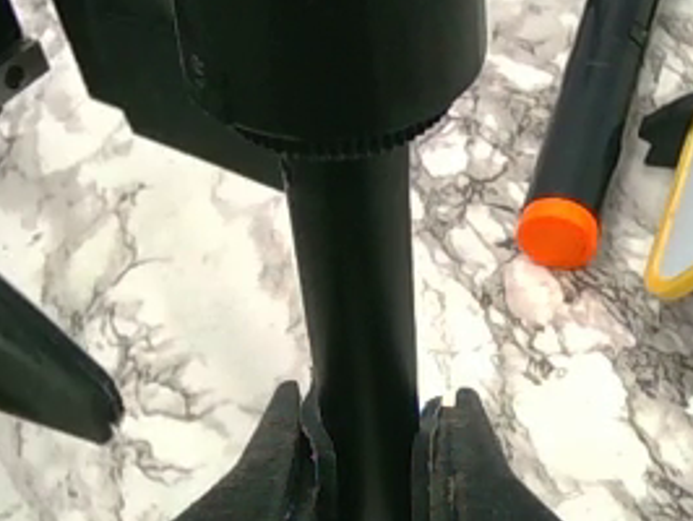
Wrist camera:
point (425, 376) or the mic holder at (371, 300) farther away = point (425, 376)
camera proximity point (444, 261) vs point (324, 160) = point (324, 160)
point (139, 274) distance from lens (cm) = 45.9
viewer distance to point (207, 509) (cm) = 9.8
depth at point (214, 233) (cm) = 46.8
point (165, 287) depth value (cm) = 44.9
